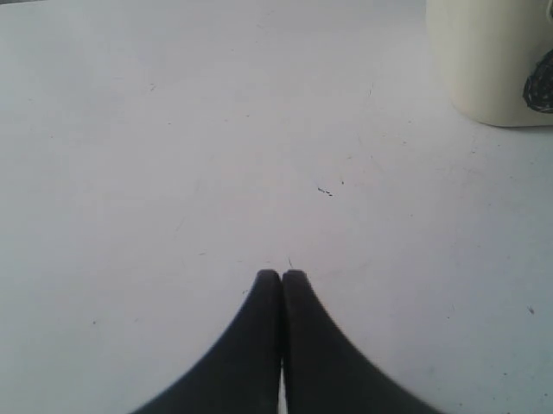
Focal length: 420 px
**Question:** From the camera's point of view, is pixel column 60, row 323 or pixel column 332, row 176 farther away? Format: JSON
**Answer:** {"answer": "pixel column 332, row 176"}

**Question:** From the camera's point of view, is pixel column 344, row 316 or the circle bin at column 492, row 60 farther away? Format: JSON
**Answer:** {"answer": "circle bin at column 492, row 60"}

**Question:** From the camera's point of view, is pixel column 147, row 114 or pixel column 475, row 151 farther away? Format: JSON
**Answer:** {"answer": "pixel column 147, row 114"}

